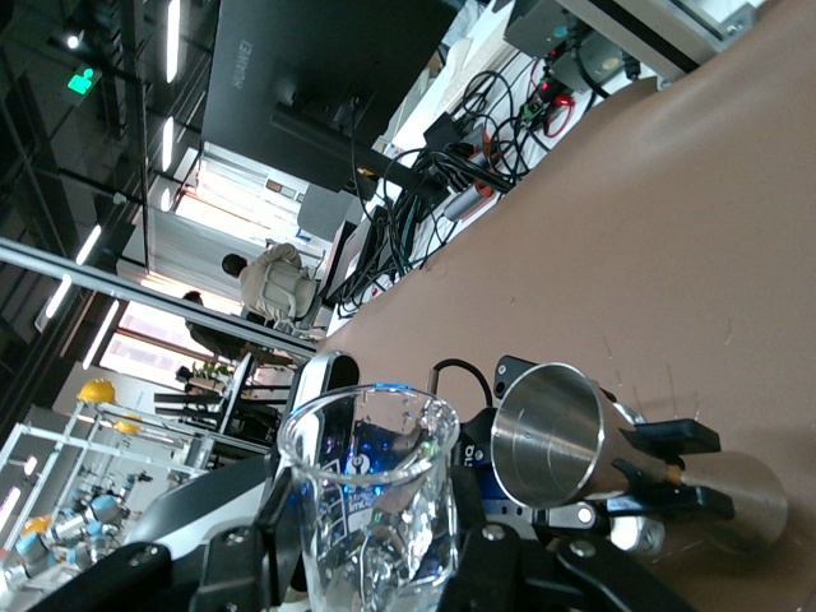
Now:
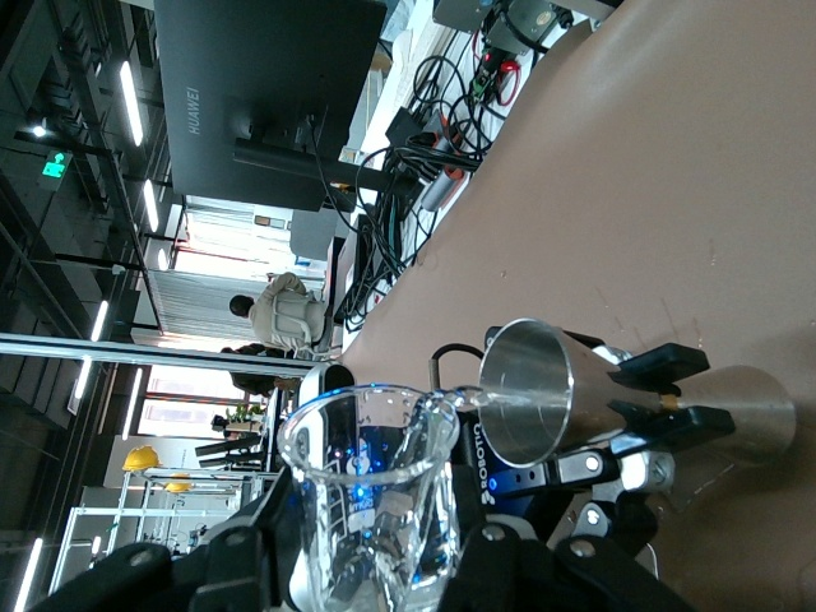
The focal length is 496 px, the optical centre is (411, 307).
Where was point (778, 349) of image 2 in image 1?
[774, 442]
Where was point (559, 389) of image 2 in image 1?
[572, 436]
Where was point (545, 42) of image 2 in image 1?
[605, 87]
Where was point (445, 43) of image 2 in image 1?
[503, 61]
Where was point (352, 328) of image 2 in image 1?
[343, 314]
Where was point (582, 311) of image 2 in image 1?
[584, 356]
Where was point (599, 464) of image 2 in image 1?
[592, 518]
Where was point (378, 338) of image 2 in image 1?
[367, 331]
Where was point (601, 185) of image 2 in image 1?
[631, 240]
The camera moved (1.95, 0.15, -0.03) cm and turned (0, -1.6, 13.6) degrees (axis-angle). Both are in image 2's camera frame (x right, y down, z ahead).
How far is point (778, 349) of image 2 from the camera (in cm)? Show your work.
In image 1: (774, 442)
Lens distortion: small
With the camera's turn undone = (774, 442) rotated by (0, 1.6, -13.6) degrees = (818, 352)
Parallax in x = 818 - 778 = 40 px
Pixels from centre = 818 - 411 = 407 px
Depth = (focal length · move right - pixels from centre · move ahead) / parallax = (496 · 1.95 - 407 · (-0.03)) / 40 = (967.2 - (-12.21)) / 40 = 979.41 / 40 = 24.5 cm
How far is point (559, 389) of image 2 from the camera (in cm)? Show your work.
In image 1: (572, 436)
Lens distortion: small
With the camera's turn undone = (572, 436) rotated by (0, 1.6, -13.6) degrees = (614, 394)
Parallax in x = 614 - 559 = 55 px
Pixels from centre = 614 - 411 = 203 px
Depth = (focal length · move right - pixels from centre · move ahead) / parallax = (496 · 1.95 - 203 · (-0.03)) / 55 = (967.2 - (-6.09)) / 55 = 973.29 / 55 = 17.7 cm
